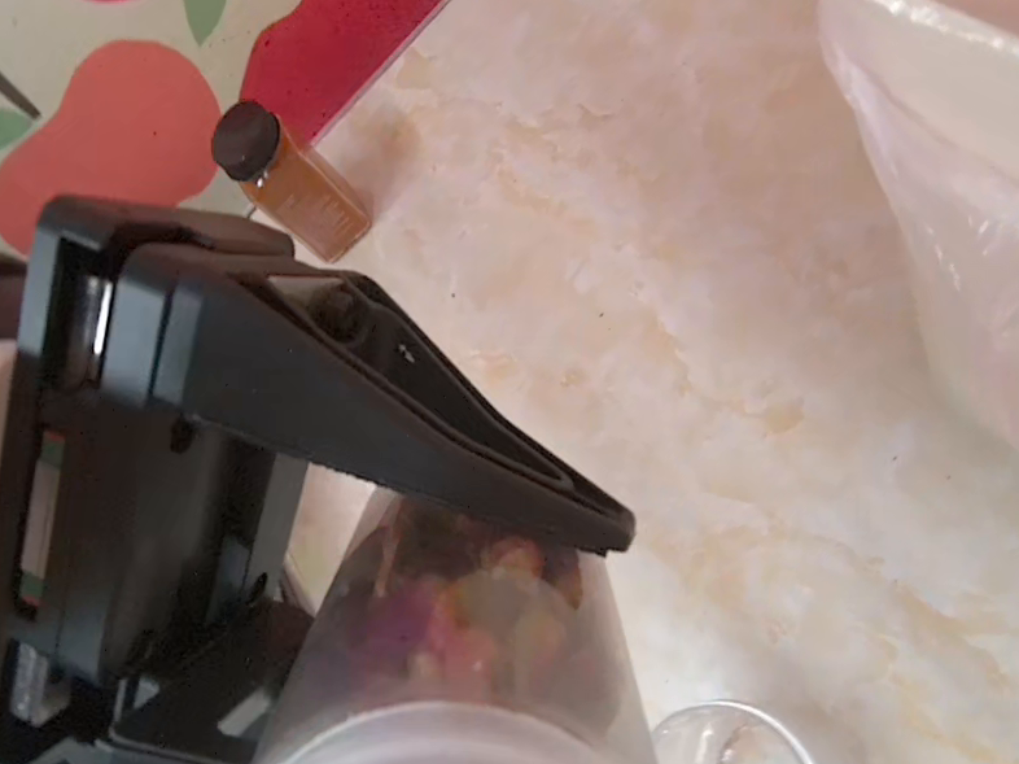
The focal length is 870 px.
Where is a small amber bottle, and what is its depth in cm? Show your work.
Position in the image: (294, 186)
Endpoints: (221, 119), (355, 243)
Apparent span = √((355 - 221)² + (243 - 119)²) = 183 px
Actual span ≈ 11.1 cm
Distance from the camera = focal length × actual span / apparent span = 870 × 11.1 / 183 = 52.8 cm
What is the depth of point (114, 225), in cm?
14.1
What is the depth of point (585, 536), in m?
0.15
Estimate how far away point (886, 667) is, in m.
0.38
